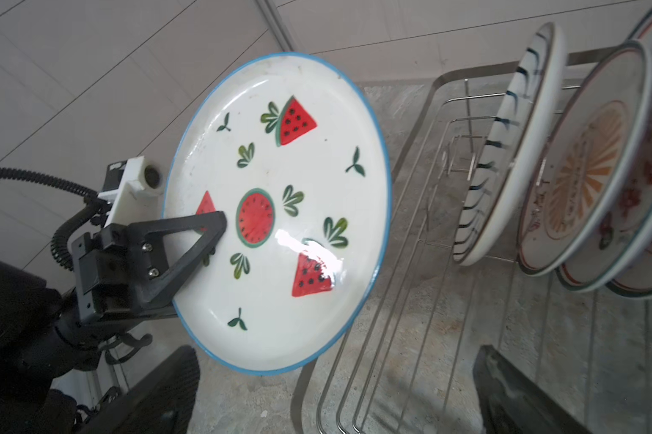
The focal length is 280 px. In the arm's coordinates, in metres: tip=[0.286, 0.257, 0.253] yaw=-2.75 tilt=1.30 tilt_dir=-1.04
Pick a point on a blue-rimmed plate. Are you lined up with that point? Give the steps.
Blue-rimmed plate: pixel (282, 156)
Going straight down, the gripper lands: below the image
Error right in the image ≈ -0.038 m
Error up in the image ≈ 0.139 m
Image right, in the arm's axes = (cos(yaw), sin(yaw)) = (cos(-2.75), sin(-2.75)) = (-0.924, -0.382)
Image up, in the arm's axes = (-sin(yaw), cos(yaw)) = (0.382, -0.924)
Move = error right × image right + error up × image up = -0.038 × (-0.924, -0.382) + 0.139 × (0.382, -0.924) = (0.088, -0.114) m
Target = tip + move = (0.286, 0.257) + (0.088, -0.114) = (0.374, 0.143) m
Distance to move = √(0.088² + (-0.114)²) = 0.144 m
Lined up (within 0.02 m)? 0.144 ≥ 0.02, so no
